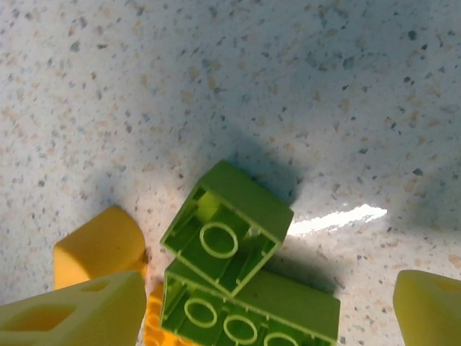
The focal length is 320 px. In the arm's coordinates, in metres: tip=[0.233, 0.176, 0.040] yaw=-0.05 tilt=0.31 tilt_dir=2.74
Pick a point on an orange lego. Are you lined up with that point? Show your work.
Orange lego: at (154, 337)
Where the gripper would land: (292, 232)
Gap right in the image ~ -0.061 m
Gap up in the image ~ -0.060 m
Image right, in the arm's axes = (cos(yaw), sin(yaw)) = (cos(-0.05), sin(-0.05)) = (0.999, -0.050)
Image up, in the arm's axes = (-sin(yaw), cos(yaw)) = (0.050, 0.999)
Move = gap right * image right + gap up * image up = -0.061 * (0.999, -0.050) + (-0.060) * (0.050, 0.999) = (-0.064, -0.057) m
Target = tip + move = (0.233, 0.176) + (-0.064, -0.057) = (0.169, 0.119) m
Length of the move = sqrt((-0.064)**2 + (-0.057)**2) = 0.086 m
Lined up (within 0.02 m)? 0.086 >= 0.02, so no
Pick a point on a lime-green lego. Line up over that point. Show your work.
Lime-green lego: at (231, 225)
Where the gripper would land: (292, 232)
Gap right in the image ~ -0.015 m
Gap up in the image ~ 0.012 m
Image right, in the arm's axes = (cos(yaw), sin(yaw)) = (cos(-0.05), sin(-0.05)) = (0.999, -0.050)
Image up, in the arm's axes = (-sin(yaw), cos(yaw)) = (0.050, 0.999)
Move = gap right * image right + gap up * image up = -0.015 * (0.999, -0.050) + 0.012 * (0.050, 0.999) = (-0.014, 0.013) m
Target = tip + move = (0.233, 0.176) + (-0.014, 0.013) = (0.219, 0.189) m
Length of the move = sqrt((-0.014)**2 + 0.013**2) = 0.019 m
Lined up before moving (within 0.02 m)? 0.019 < 0.02, so yes
